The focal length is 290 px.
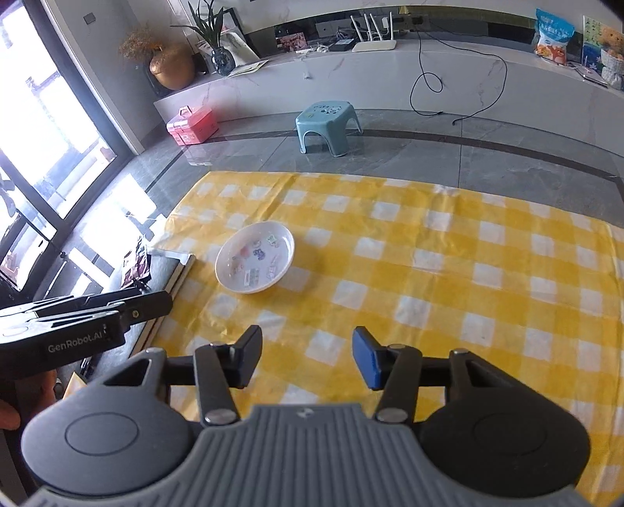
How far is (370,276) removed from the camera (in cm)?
28.3

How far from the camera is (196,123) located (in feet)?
4.925

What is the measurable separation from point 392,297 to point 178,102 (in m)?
2.052

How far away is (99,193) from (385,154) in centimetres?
209.4

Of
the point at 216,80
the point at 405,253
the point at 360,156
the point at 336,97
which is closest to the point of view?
the point at 405,253

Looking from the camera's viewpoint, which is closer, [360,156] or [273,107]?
[360,156]

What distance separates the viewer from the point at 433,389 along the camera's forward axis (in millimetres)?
203

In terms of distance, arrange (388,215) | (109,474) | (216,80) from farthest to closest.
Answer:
(216,80), (388,215), (109,474)

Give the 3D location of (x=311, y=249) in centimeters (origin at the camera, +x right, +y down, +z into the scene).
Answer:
(0.4, -1.5, 32.5)

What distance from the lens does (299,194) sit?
0.384m

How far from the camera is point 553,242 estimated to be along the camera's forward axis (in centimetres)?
23.3

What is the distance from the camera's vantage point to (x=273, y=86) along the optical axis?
133.5cm

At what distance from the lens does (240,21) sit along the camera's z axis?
49.17 inches

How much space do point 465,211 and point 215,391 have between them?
0.315m

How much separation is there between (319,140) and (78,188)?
2.025 metres

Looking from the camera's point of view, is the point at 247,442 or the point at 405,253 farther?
the point at 405,253

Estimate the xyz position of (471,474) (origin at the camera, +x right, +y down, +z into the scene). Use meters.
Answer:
(0.029, 0.038, 0.036)

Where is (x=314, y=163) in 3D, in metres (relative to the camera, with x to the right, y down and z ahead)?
(0.025, -0.390, 1.110)

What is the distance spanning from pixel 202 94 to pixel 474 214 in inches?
71.59

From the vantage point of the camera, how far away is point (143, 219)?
135.2 cm

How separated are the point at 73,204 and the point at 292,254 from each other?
227.4cm

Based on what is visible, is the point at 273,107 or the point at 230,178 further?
the point at 273,107

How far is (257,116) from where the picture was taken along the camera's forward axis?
5.066 feet
